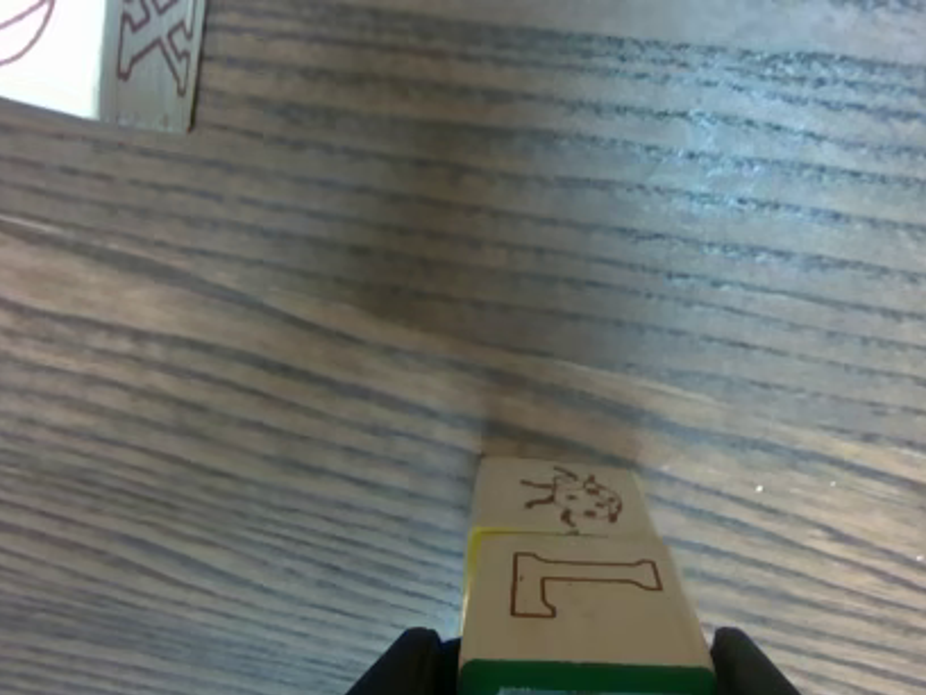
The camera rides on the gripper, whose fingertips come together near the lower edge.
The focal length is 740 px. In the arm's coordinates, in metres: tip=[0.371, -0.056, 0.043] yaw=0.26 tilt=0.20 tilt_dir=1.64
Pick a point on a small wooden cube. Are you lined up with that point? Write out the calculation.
Small wooden cube: at (577, 603)
Spot straight below the gripper: (549, 671)
Gap right in the image ≈ 0.003 m
Gap up in the image ≈ 0.008 m
Image right, in the arm's axes = (cos(yaw), sin(yaw)) = (cos(0.26), sin(0.26)) = (0.966, 0.257)
Image up, in the arm's axes = (-sin(yaw), cos(yaw)) = (-0.257, 0.966)
Move = gap right × image right + gap up × image up = 0.003 × (0.966, 0.257) + 0.008 × (-0.257, 0.966) = (0.001, 0.008) m
Target = tip + move = (0.371, -0.056) + (0.001, 0.008) = (0.372, -0.048) m
Distance to move = √(0.001² + 0.008²) = 0.008 m
Lined up (within 0.02 m)? 0.008 < 0.02, so yes
